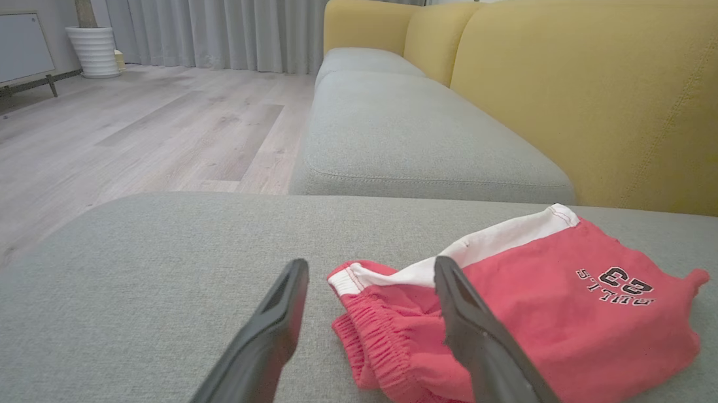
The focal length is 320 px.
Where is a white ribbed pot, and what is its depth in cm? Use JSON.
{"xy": [94, 44], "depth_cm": 241.6}
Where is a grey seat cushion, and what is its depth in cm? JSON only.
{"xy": [91, 334], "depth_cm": 21.0}
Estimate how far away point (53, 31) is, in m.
2.262
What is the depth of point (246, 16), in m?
3.028
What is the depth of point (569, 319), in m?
0.202
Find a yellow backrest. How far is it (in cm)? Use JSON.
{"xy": [634, 80], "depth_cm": 54.7}
